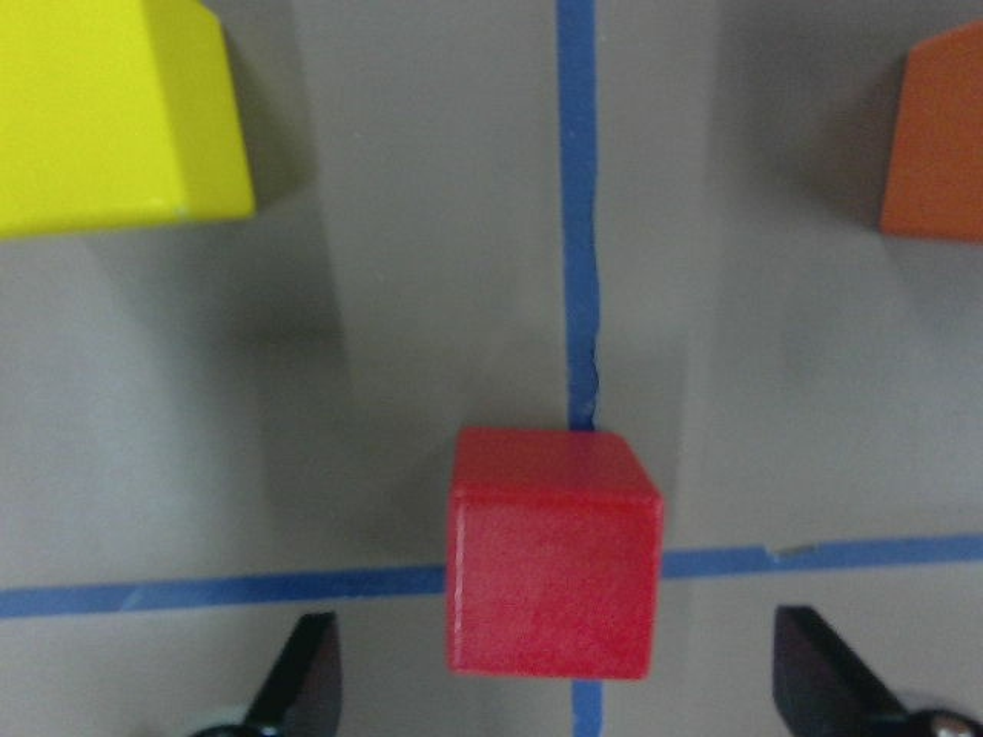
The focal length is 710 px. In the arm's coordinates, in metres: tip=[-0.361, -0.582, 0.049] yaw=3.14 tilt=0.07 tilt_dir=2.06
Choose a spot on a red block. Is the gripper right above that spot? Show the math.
Red block: at (556, 553)
Where the gripper would land: (548, 614)
Gap right in the image ~ 0.002 m
Gap up in the image ~ 0.016 m
Image right, in the arm's axes = (cos(yaw), sin(yaw)) = (cos(3.14), sin(3.14)) = (-1.000, 0.002)
Image up, in the arm's axes = (-sin(yaw), cos(yaw)) = (-0.002, -1.000)
Move = gap right * image right + gap up * image up = 0.002 * (-1.000, 0.002) + 0.016 * (-0.002, -1.000) = (-0.002, -0.016) m
Goal = tip + move = (-0.361, -0.582) + (-0.002, -0.016) = (-0.363, -0.598) m
Distance to move = sqrt((-0.002)**2 + (-0.016)**2) = 0.016 m
Lined up (within 0.02 m)? 0.016 < 0.02, so yes
